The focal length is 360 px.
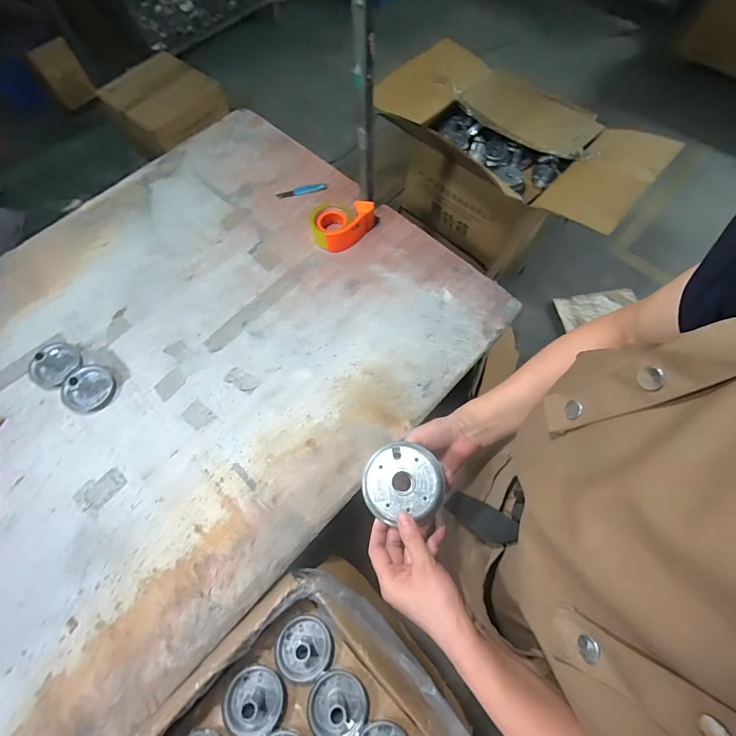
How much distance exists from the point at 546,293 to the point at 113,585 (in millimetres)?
1949

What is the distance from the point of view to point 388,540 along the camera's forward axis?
0.40 metres

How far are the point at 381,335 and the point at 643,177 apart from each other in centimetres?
89.4

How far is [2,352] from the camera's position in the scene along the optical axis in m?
0.81

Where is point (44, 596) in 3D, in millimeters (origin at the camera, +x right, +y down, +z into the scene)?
(-557, 393, 626)

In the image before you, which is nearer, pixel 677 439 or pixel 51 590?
pixel 677 439

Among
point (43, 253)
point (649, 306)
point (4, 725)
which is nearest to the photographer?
point (649, 306)

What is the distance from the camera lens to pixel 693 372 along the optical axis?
0.20m

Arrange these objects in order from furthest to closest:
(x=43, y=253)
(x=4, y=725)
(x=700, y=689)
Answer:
1. (x=43, y=253)
2. (x=4, y=725)
3. (x=700, y=689)

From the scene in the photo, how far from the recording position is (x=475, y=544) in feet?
1.43

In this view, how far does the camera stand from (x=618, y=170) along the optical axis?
101.6 centimetres

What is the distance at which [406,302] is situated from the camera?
833 millimetres

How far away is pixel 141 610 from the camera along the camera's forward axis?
0.61m

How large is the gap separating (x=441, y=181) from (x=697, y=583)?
3.936 feet

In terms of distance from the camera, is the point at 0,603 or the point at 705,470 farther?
the point at 0,603

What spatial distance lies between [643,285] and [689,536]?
213.3 centimetres

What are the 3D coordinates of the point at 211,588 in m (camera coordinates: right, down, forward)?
(-0.266, 0.375, 0.617)

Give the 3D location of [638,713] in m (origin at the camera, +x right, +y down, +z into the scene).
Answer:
(0.143, 0.182, 0.192)

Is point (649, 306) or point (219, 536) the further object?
point (219, 536)

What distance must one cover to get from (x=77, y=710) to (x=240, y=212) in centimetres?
103.2

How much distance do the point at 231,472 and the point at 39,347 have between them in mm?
549

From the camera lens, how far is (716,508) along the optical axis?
6.71 inches

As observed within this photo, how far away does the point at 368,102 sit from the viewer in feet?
2.39
